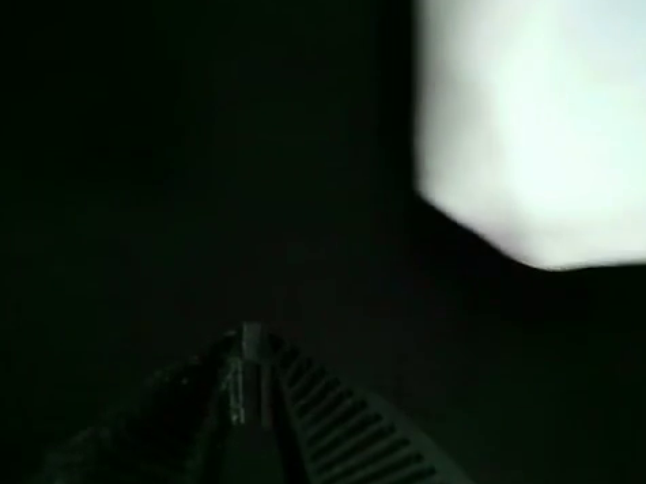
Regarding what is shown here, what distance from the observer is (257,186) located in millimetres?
175

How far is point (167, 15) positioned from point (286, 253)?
0.071m

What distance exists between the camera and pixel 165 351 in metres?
0.179

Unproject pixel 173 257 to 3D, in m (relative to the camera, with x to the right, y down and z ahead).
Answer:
(-0.043, 0.004, 0.175)

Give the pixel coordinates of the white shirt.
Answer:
(599, 79)

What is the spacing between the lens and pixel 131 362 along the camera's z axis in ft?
0.588

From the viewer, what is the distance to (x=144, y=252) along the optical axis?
174 mm

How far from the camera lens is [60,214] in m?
0.169

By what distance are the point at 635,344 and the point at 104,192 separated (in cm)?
16.8

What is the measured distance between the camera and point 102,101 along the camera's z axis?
0.164 m

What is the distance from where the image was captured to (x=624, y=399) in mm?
199

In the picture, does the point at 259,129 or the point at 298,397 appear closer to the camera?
the point at 298,397

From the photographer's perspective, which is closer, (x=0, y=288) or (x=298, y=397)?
(x=298, y=397)

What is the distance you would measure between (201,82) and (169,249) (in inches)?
1.85

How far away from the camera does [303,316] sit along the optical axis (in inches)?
7.30

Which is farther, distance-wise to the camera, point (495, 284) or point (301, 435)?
point (495, 284)

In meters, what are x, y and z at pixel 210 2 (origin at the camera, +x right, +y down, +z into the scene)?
(-0.029, -0.062, 0.162)

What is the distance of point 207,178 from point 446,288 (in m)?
0.080
